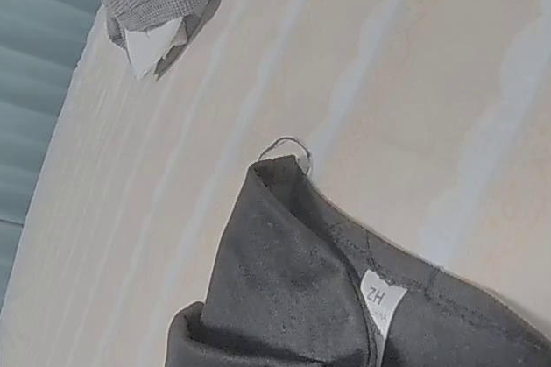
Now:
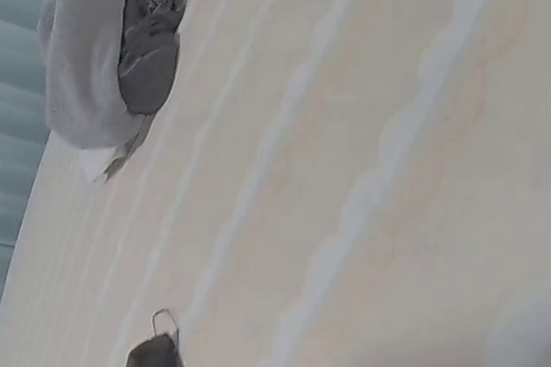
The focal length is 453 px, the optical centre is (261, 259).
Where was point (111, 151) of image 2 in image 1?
[172, 32]
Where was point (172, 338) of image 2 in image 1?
[299, 162]
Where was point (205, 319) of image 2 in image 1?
[359, 114]
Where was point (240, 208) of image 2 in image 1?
out of view
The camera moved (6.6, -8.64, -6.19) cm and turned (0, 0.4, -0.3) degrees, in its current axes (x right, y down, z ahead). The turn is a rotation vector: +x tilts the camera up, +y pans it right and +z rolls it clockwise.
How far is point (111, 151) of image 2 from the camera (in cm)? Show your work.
Match in image 1: (172, 32)
Lens distortion: too large to triangulate
Depth ≈ 39.6 cm
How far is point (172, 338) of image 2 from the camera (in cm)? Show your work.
Match in image 1: (299, 162)
Lens distortion: small
With the camera's turn undone = (299, 162) rotated by (0, -0.4, 0.3) degrees = (296, 162)
Parallax in y = 162 - 338 = -176 px
Pixels from centre = 162 - 259 = -97 px
Depth = (focal length × move down - pixels from centre × move ahead) / parallax = (453 × (-8.64) - (-97) × (-6.19)) / (-176) = (-3913.92 - 600.43) / (-176) = -4514.35 / (-176) = 25.6 cm
